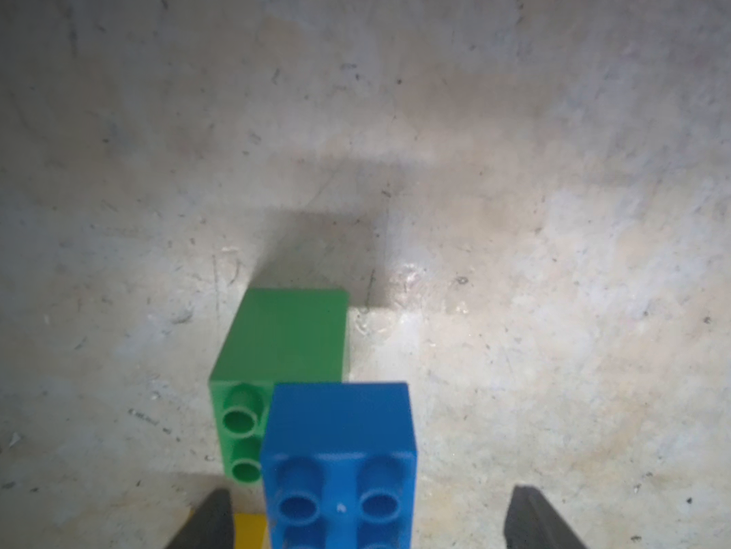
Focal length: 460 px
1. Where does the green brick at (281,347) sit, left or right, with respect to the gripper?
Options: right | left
left
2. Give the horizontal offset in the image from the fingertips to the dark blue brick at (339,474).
left 0.9 centimetres
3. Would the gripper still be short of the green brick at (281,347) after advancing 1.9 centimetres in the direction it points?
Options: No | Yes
Yes
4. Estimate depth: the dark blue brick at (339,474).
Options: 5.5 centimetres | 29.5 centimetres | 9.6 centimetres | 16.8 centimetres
9.6 centimetres
